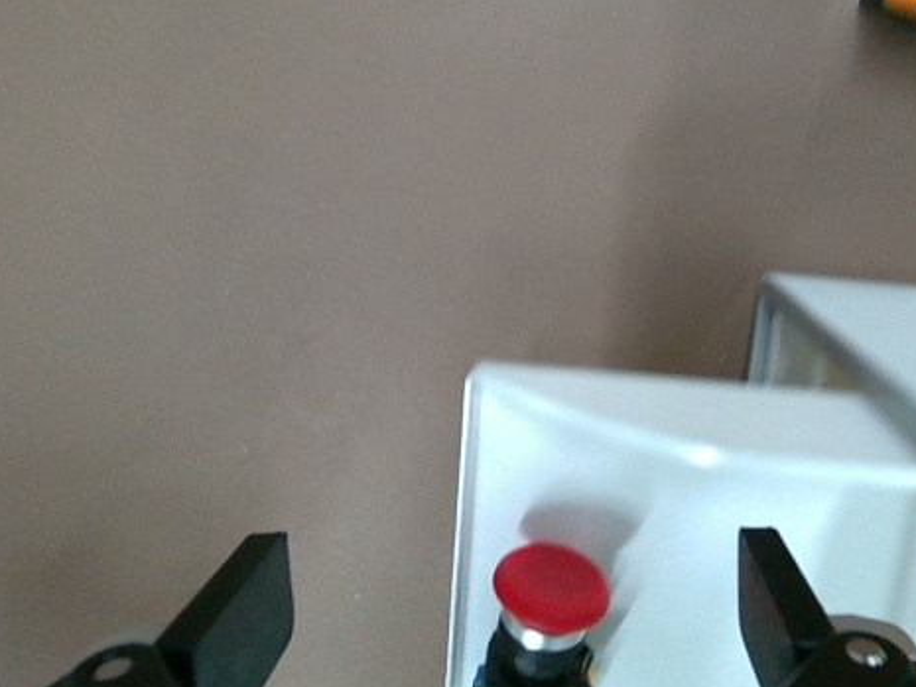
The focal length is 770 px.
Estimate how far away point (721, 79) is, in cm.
37.2
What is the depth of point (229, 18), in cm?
36.8
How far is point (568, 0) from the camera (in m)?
0.364
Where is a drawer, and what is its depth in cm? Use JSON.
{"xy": [676, 451], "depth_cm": 22.2}
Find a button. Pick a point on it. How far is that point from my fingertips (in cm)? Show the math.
Where the fingertips would meet: pixel (513, 544), depth ≈ 16.4 cm
Button: pixel (550, 611), depth ≈ 24.9 cm
Forward = object depth - fingertip depth = 24.9 - 16.4 = 8.5 cm
Right of the fingertips ≈ 0.6 cm
Down from the fingertips ≈ 5.3 cm
Distance = sqrt(forward^2 + right^2 + down^2) = sqrt(8.5^2 + 0.6^2 + 5.3^2) = 10.0 cm
